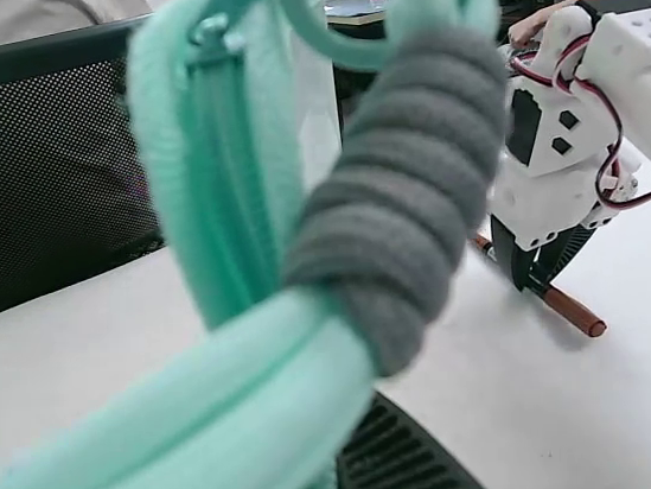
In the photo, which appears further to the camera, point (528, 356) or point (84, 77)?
point (84, 77)

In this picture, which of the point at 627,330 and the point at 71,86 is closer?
the point at 627,330

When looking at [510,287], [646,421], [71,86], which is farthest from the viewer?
[71,86]

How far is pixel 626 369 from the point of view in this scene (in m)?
0.252

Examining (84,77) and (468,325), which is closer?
(468,325)

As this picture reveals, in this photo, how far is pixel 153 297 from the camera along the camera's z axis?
1.264ft

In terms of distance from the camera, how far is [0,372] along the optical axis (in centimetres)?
35.1

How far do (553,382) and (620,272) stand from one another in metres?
0.092

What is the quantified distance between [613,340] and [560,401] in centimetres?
4.9

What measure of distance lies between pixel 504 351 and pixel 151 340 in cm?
21.6

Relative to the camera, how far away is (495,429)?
240 mm

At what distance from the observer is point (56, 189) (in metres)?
0.512

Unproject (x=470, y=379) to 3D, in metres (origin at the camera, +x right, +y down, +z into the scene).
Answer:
(0.071, 0.066, 0.265)

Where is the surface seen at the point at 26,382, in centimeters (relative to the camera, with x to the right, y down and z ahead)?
(-18.9, 8.7, 33.6)

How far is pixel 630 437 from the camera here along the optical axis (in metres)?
0.224

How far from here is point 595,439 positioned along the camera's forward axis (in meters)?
0.226

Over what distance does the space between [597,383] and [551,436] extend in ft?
0.122

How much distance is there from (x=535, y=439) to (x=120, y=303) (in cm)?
28.8

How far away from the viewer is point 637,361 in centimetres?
25.4

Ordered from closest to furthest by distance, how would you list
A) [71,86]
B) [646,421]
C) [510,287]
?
[646,421] < [510,287] < [71,86]

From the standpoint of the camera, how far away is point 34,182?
50.0 cm

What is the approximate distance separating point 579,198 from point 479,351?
0.089m

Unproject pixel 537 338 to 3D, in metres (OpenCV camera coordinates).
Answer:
(0.109, 0.049, 0.278)
